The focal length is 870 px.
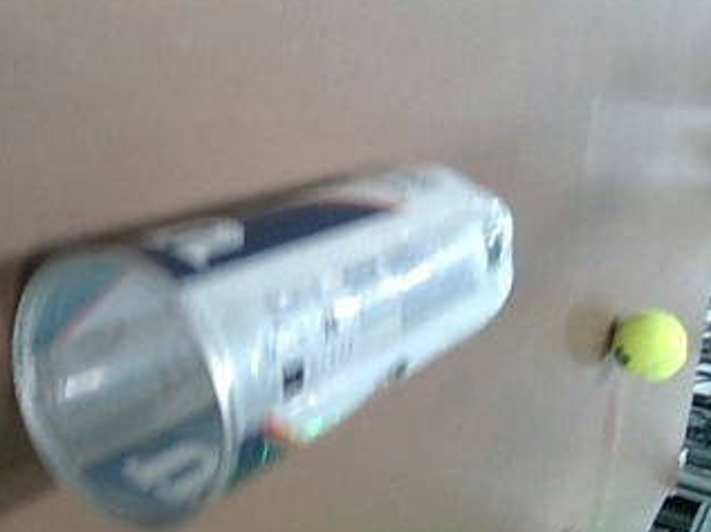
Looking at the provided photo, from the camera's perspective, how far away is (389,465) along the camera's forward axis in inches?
18.72

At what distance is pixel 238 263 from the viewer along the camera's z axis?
0.242m

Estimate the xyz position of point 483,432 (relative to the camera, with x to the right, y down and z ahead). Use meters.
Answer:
(0.084, 0.113, 0.604)

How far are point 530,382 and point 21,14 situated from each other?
0.541m

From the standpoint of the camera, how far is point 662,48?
0.862 meters

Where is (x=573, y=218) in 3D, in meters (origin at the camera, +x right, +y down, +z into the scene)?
(0.163, -0.035, 0.703)

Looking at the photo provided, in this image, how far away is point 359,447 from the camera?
1.442 ft

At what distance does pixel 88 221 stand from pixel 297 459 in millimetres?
176

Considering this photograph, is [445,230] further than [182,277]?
Yes

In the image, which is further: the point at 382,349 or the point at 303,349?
the point at 382,349

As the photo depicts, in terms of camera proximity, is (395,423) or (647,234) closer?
(395,423)

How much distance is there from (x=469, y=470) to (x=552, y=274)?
171mm

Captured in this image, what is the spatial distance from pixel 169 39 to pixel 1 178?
0.077 meters

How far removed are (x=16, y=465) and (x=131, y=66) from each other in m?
0.122

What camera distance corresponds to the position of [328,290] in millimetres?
262

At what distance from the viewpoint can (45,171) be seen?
231 mm

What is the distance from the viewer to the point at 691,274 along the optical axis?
1.265 metres

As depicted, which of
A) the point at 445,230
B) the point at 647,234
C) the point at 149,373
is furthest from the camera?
the point at 647,234

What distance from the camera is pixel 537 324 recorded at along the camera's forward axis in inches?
26.38

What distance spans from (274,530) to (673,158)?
77.8 cm

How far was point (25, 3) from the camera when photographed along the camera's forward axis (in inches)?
8.52

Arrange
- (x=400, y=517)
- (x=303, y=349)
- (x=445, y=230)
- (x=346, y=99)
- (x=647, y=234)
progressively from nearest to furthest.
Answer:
(x=303, y=349)
(x=445, y=230)
(x=346, y=99)
(x=400, y=517)
(x=647, y=234)

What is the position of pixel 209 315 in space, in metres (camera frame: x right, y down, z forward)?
(-0.038, 0.013, 0.221)
